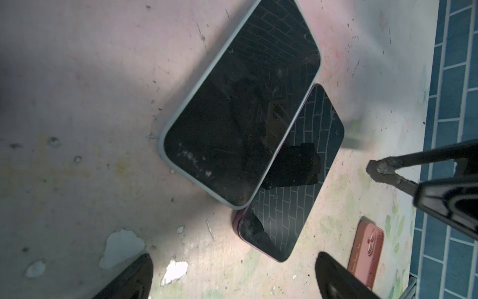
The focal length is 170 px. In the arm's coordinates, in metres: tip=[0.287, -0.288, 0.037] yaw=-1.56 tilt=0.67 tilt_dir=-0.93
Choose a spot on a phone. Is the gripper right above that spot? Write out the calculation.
Phone: pixel (223, 136)
Where the gripper would land: (209, 238)
Offset right in the image ≈ 0.006 m
Offset up in the image ≈ 0.065 m
Image right, in the arm's axes = (cos(yaw), sin(yaw)) = (cos(-1.56), sin(-1.56)) = (0.011, -1.000)
Image up, in the arm's axes = (-sin(yaw), cos(yaw)) = (1.000, 0.011)
Move = offset right * image right + offset up * image up = 0.006 * (0.011, -1.000) + 0.065 * (1.000, 0.011) = (0.065, -0.005) m
Target = tip + move = (0.287, -0.288) + (0.065, -0.005) = (0.352, -0.293) m
Length of the move = sqrt(0.065^2 + (-0.005)^2) = 0.065 m
Lined up (within 0.02 m)? 0.065 >= 0.02, so no
